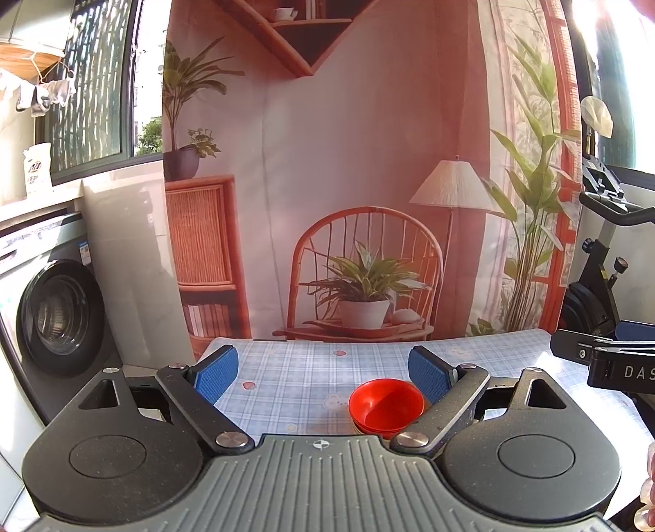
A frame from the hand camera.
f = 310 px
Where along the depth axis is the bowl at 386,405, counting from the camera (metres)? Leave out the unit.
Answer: 0.489
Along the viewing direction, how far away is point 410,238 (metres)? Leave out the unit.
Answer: 0.761
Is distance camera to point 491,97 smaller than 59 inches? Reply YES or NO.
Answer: YES
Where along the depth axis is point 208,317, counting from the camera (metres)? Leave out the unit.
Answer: 0.841
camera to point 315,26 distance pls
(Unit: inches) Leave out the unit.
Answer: 22.4
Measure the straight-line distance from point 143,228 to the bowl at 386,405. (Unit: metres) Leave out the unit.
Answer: 1.167
